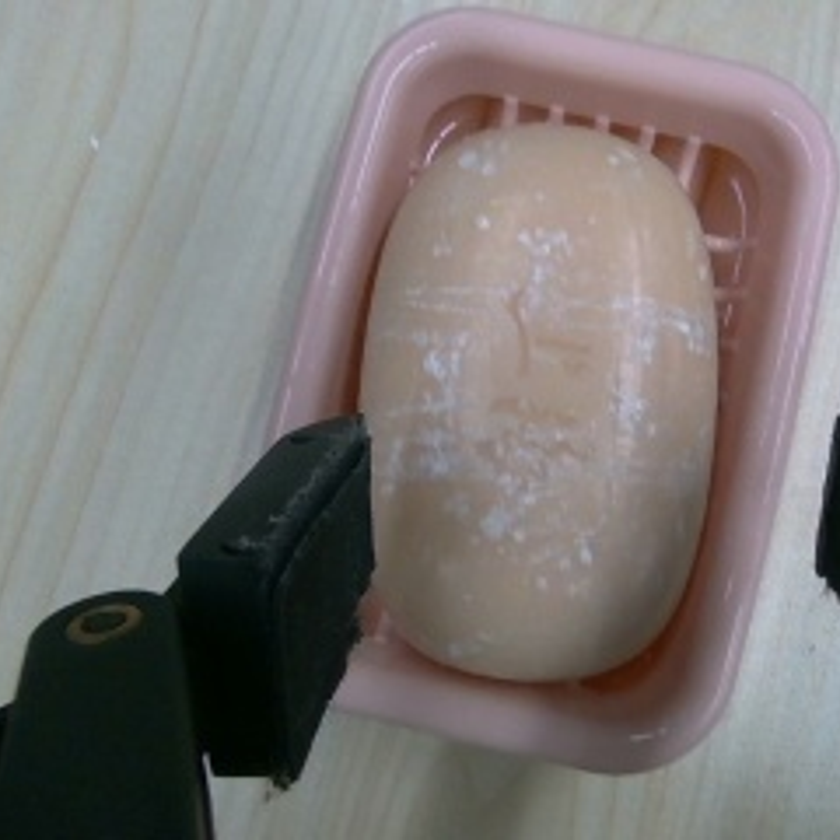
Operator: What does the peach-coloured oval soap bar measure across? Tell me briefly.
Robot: Best guess: 56 mm.
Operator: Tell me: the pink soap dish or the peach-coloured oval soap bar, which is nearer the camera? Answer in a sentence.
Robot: The peach-coloured oval soap bar is nearer.
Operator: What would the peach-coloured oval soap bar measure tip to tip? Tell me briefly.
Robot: Looks like 89 mm.
